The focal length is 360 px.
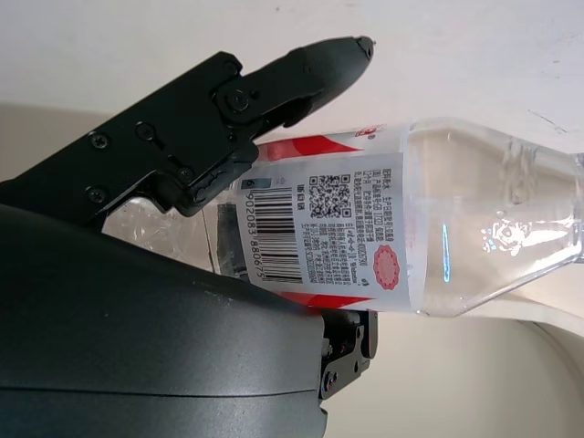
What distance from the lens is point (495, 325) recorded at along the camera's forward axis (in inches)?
23.25

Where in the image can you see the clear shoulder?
(494, 220)

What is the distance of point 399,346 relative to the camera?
0.583 m

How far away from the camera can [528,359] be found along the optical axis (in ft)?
1.931

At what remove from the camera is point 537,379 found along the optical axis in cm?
58.6

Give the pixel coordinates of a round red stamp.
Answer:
(386, 265)

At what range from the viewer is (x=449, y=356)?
58.4 centimetres
